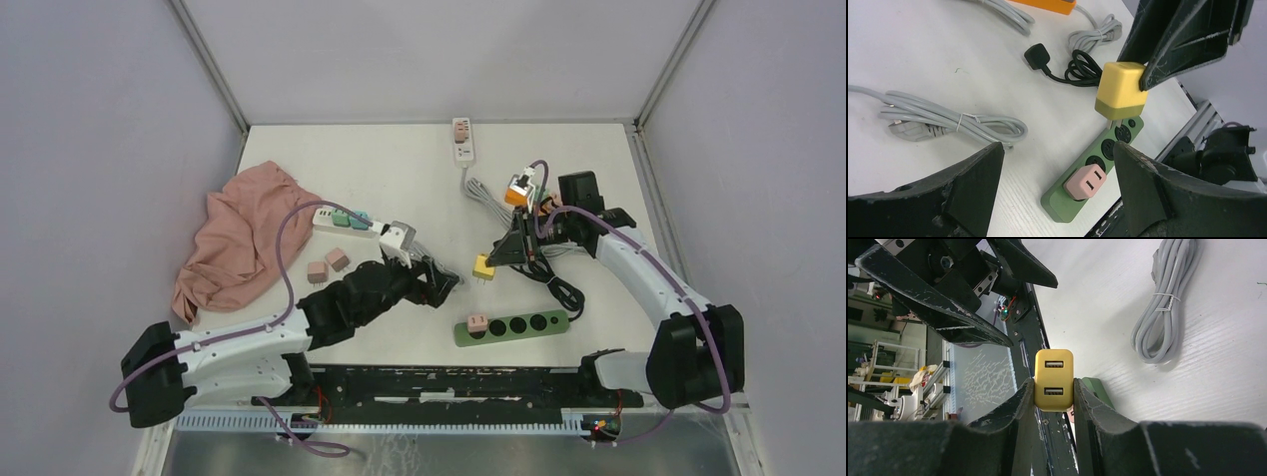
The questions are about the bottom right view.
How wide do my fingers need to spread to hold the yellow plug at (1054, 379) (inches)? Answer in a sentence. In reality, the yellow plug at (1054, 379) is 1.0 inches wide.
So how long's the yellow plug at (1054, 379) (inches)? Answer in a sentence. Taking its longest dimension, the yellow plug at (1054, 379) measures about 1.6 inches.
Give me the depth of the yellow plug at (1054, 379). Answer in inches. Answer in a sentence. In this image, the depth of the yellow plug at (1054, 379) is roughly 5.3 inches.
